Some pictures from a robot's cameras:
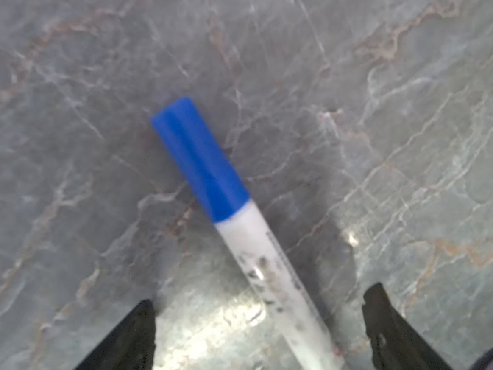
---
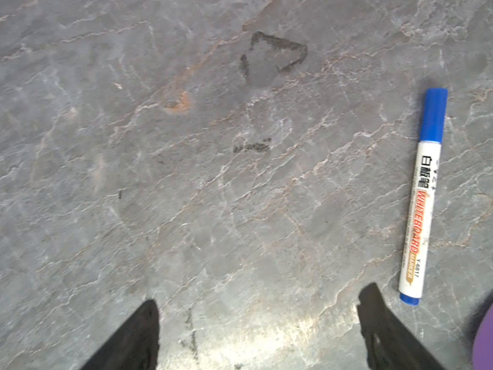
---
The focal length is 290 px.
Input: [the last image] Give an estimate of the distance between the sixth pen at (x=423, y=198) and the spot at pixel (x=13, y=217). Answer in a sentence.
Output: The real-world distance between the sixth pen at (x=423, y=198) and the spot at pixel (x=13, y=217) is approximately 29.4 centimetres.
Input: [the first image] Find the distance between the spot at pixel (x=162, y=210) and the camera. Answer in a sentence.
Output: The distance between the lens and the spot at pixel (x=162, y=210) is 9.6 centimetres.
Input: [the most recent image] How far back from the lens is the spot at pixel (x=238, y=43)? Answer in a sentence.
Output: From where the picture was taken, the spot at pixel (x=238, y=43) is about 19.8 centimetres away.
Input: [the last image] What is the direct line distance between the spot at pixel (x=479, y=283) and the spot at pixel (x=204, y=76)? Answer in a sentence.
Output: The distance from the spot at pixel (x=479, y=283) to the spot at pixel (x=204, y=76) is 23.8 centimetres.
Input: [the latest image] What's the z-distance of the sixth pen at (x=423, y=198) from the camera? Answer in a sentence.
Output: The sixth pen at (x=423, y=198) sits 18.5 centimetres from the camera.
